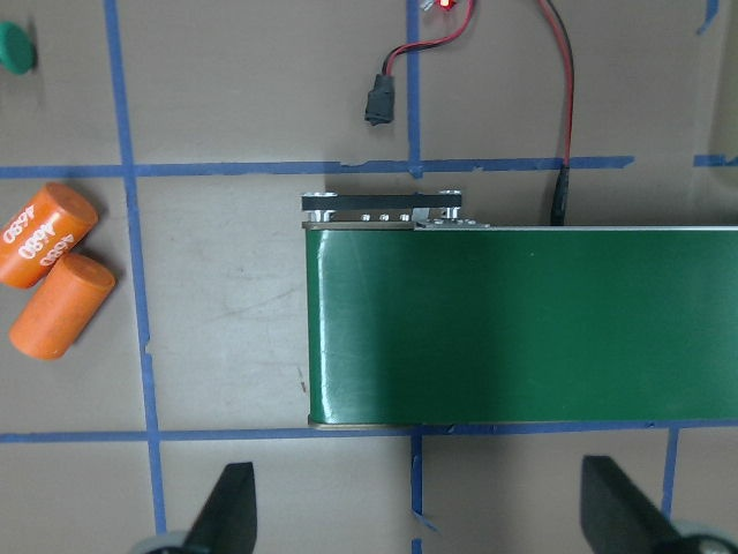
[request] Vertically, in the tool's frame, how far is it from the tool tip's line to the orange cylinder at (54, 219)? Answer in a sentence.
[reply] Looking through the wrist camera, the vertical separation between the gripper's forward line and the orange cylinder at (54, 219) is 7.4 cm up.
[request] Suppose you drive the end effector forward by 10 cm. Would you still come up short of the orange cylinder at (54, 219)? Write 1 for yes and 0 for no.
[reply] 1
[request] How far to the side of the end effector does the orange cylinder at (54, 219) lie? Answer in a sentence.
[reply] Measured sideways from the fingers, the position of the orange cylinder at (54, 219) is 26.1 cm left.
